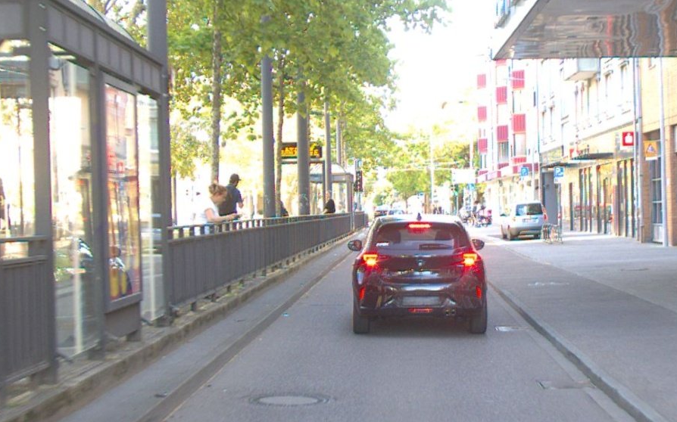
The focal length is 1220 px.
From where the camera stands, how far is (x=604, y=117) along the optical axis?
52491 millimetres

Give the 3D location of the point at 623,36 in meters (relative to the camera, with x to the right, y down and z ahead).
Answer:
(5.33, -3.12, 22.56)

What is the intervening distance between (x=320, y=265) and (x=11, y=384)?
23.1 meters

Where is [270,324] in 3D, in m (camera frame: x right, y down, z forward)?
(-0.88, 1.42, 16.13)

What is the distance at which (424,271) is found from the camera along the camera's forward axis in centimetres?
1445

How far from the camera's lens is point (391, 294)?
47.5ft

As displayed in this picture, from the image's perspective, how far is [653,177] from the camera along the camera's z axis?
44754mm

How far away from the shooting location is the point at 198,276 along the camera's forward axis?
14.6 meters

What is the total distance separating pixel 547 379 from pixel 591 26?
10931mm

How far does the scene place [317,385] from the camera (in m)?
11.3

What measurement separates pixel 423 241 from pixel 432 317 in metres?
0.97

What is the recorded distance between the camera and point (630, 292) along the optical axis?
66.8 feet

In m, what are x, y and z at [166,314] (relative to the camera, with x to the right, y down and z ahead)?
(-1.73, 1.00, 12.52)

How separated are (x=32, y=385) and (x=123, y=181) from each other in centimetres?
256

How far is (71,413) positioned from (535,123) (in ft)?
227

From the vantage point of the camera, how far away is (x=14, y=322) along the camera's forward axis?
7724 millimetres

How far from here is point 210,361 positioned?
472 inches

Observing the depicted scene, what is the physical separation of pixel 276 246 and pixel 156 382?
12545 mm
